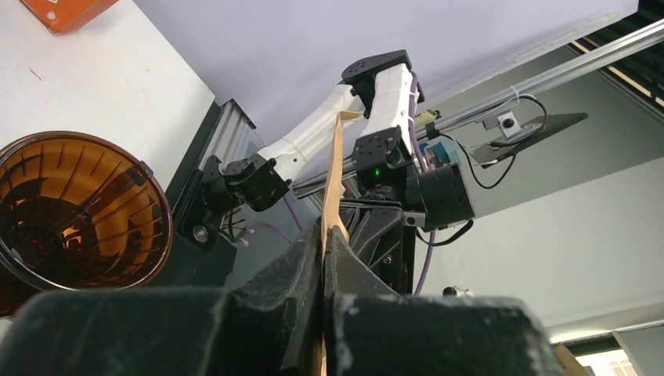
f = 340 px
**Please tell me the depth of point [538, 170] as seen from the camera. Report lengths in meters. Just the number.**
2.78

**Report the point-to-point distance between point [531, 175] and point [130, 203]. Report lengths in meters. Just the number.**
3.09

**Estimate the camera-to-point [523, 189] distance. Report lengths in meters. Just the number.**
2.73

